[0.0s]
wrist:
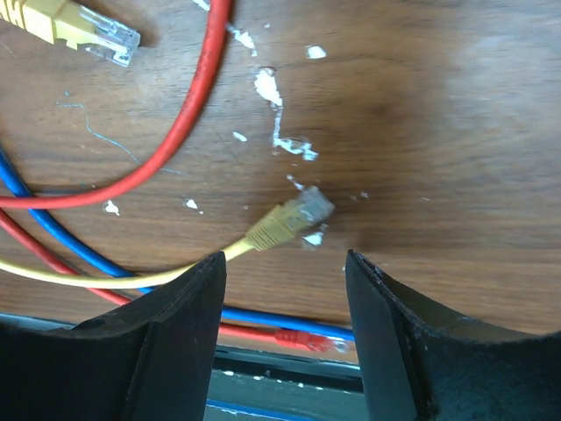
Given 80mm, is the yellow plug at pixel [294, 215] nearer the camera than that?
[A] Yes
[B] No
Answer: [B] No
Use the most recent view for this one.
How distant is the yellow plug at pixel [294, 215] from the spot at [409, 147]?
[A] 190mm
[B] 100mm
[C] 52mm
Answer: [C] 52mm
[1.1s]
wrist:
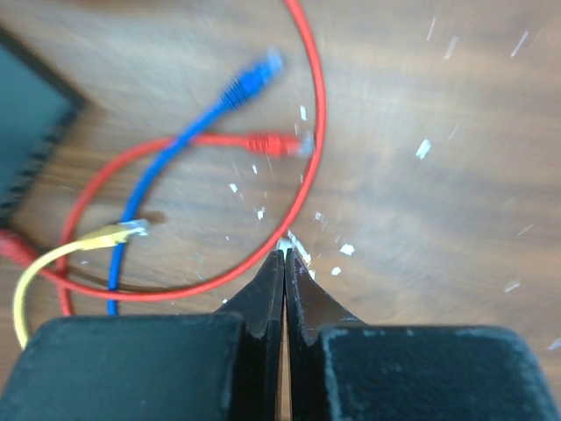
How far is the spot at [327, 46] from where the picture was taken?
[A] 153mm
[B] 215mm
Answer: [B] 215mm
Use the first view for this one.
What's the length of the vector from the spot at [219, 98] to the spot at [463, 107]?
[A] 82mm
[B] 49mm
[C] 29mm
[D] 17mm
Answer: [A] 82mm
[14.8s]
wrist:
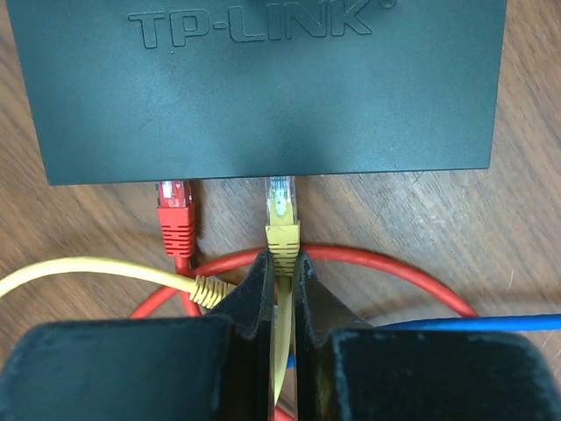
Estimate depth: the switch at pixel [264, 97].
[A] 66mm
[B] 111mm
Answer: [B] 111mm
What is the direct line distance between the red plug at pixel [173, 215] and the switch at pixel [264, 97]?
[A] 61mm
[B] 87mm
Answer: [A] 61mm
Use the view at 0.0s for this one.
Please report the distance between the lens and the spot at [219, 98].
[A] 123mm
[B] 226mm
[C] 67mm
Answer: [A] 123mm
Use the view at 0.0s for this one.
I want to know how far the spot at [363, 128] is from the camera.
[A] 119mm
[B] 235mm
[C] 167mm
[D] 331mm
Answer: [A] 119mm
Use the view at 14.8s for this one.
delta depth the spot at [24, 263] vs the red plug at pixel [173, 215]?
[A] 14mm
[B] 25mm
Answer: [B] 25mm
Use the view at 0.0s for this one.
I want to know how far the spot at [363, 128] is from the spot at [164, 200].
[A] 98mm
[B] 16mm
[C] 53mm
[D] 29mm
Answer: [A] 98mm
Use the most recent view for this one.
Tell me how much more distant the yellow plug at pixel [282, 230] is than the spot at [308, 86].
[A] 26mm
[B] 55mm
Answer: [A] 26mm
